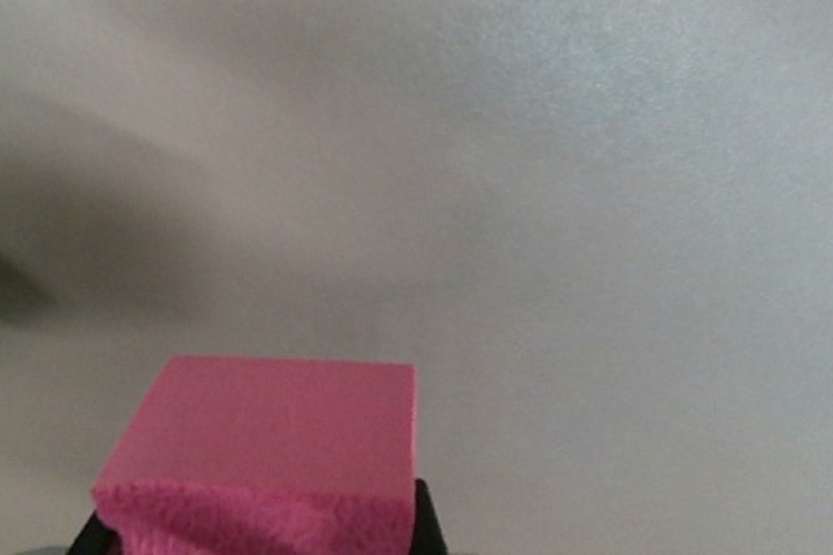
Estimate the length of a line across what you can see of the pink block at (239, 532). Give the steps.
Actual size ~ 5.2 cm
Opposite edges: (119, 532), (411, 532)
Apparent size = 411 - 119 = 292 px
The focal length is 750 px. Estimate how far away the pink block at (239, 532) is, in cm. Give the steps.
Distance = focal length * actual size / apparent size = 750 * 5.2 / 292 = 13.4 cm
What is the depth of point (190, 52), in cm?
22.3
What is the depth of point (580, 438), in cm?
32.8
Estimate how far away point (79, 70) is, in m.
0.22
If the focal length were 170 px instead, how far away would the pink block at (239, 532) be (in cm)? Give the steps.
Distance = focal length * actual size / apparent size = 170 * 5.2 / 292 = 3.0 cm
